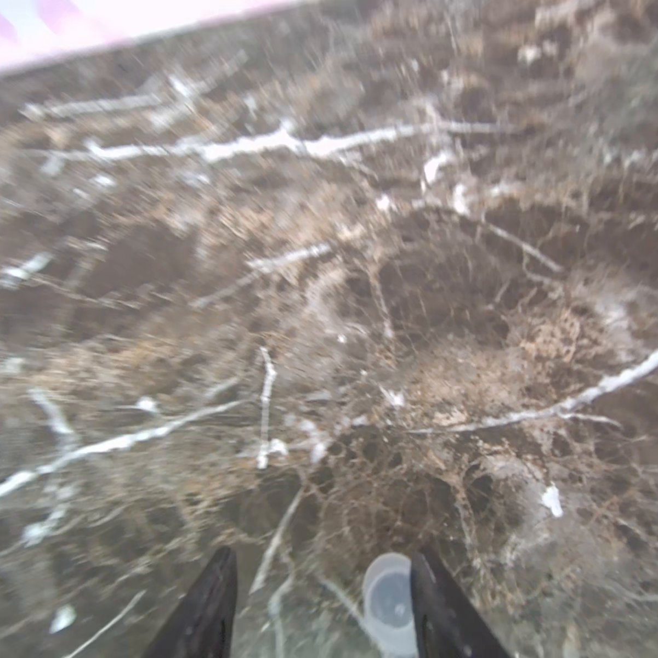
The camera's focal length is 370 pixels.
By how much, and which way, is the small translucent cap at pixel (390, 598) off to the side of the gripper?
Answer: right 3.0 cm
The small translucent cap at pixel (390, 598) is how far from the camera?
Answer: about 15.2 cm
How far is the small translucent cap at pixel (390, 598) displaced vertically from the end effector's aim, in the end effector frame?
Answer: down 7.3 cm
